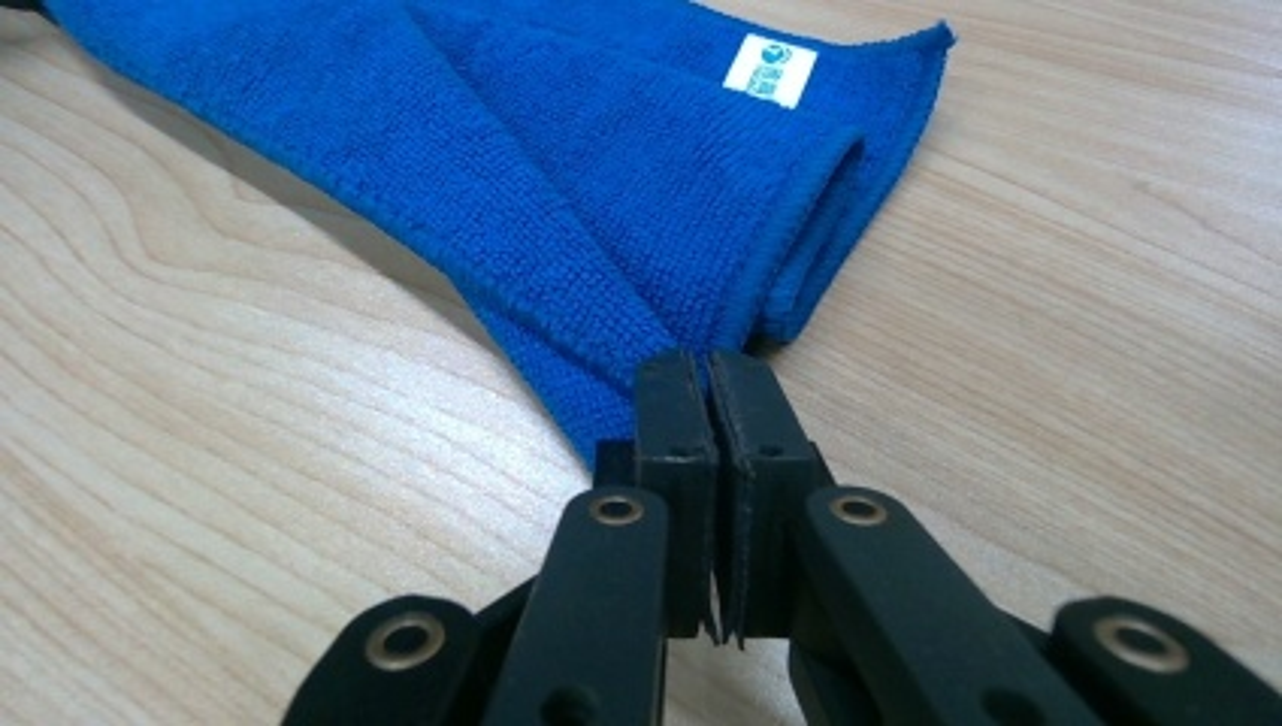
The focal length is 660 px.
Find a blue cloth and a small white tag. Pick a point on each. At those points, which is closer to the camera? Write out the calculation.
Blue cloth: at (639, 207), depth ≈ 14.2 cm
Small white tag: at (772, 68), depth ≈ 17.3 cm
Depths: 14.2 < 17.3
Closer to the camera: blue cloth
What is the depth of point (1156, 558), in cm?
11.0
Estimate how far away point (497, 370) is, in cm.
13.6
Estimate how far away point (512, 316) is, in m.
0.12
